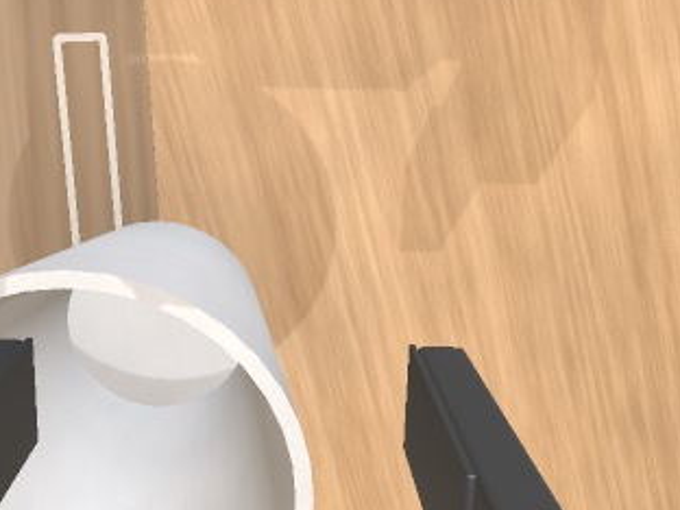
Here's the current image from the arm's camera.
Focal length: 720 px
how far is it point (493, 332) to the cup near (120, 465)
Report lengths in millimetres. Approx. 107 millimetres.
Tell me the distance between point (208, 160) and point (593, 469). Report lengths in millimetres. Approx. 144 millimetres.
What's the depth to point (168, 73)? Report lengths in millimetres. Approx. 183 millimetres.
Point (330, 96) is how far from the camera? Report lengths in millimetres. Approx. 188 millimetres.
